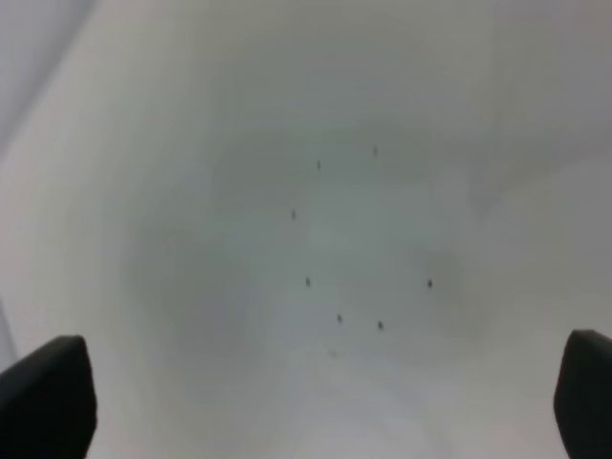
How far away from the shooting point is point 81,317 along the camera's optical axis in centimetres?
23.0

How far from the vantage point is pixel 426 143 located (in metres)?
0.182

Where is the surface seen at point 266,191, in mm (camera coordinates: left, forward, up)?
(13, 200, 12)

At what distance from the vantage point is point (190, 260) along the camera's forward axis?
21.3cm

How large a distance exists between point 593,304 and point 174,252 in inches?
5.52

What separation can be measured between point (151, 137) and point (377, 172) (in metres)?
0.083

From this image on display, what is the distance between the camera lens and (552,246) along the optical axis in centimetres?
17.7

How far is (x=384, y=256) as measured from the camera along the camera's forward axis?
19.2 centimetres

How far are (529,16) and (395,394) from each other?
125mm

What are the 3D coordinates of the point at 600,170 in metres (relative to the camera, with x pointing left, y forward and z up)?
(-0.085, 0.169, 0.016)

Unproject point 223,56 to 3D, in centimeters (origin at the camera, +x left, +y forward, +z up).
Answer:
(2.8, 19.9, 5.8)

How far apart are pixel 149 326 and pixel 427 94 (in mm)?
131

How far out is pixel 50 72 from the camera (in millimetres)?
221

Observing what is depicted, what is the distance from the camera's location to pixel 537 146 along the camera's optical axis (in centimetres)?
17.3

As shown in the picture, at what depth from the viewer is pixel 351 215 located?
7.60 inches

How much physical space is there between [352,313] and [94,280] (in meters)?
0.102

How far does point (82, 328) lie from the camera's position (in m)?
0.231
